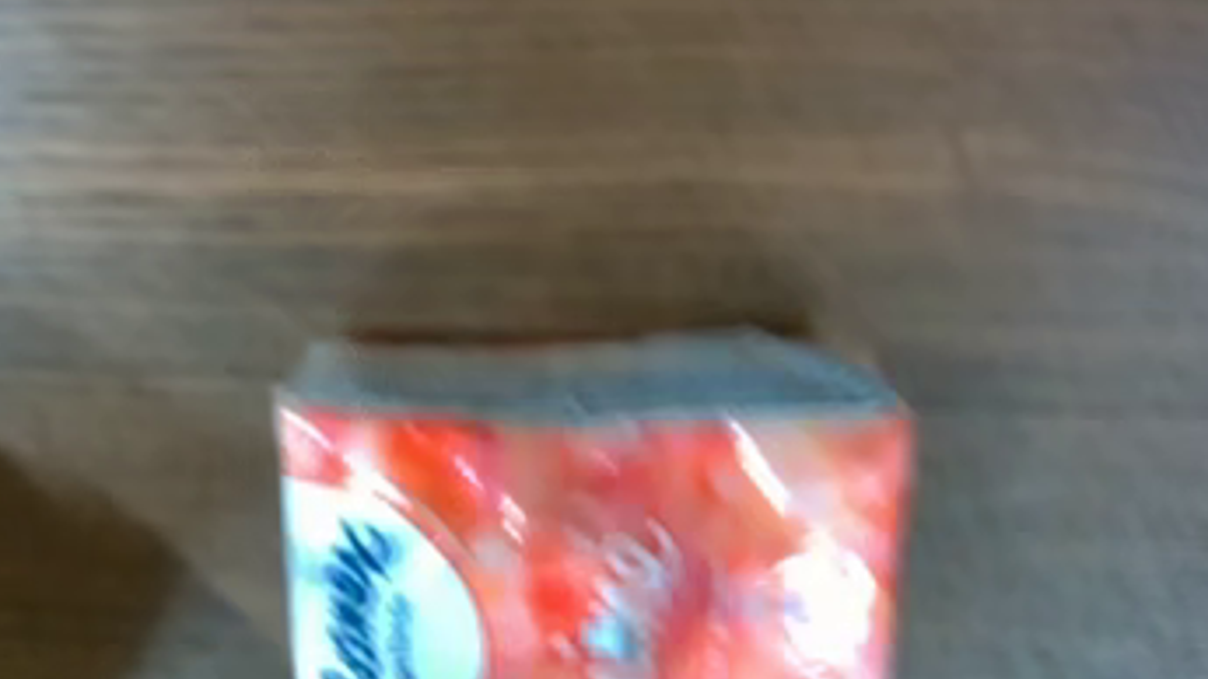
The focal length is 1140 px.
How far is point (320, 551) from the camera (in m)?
0.132
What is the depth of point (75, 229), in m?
0.158
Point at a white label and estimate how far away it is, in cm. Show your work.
Location: (390, 642)
Edge pixels: (291, 626), (476, 614)
Span in pixels = sqrt((476 - 291)**2 + (626 - 614)**2) = 185 px
Real span ~ 2.3 cm
Distance = focal length * real span / span in pixels = 1140 * 2.3 / 185 = 14.2 cm
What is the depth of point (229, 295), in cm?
15.8
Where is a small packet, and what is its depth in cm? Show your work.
Location: (593, 516)
Edge pixels: (288, 561), (894, 561)
Span in pixels = 894 - 288 = 606 px
Real span ~ 6.8 cm
Distance = focal length * real span / span in pixels = 1140 * 6.8 / 606 = 12.8 cm
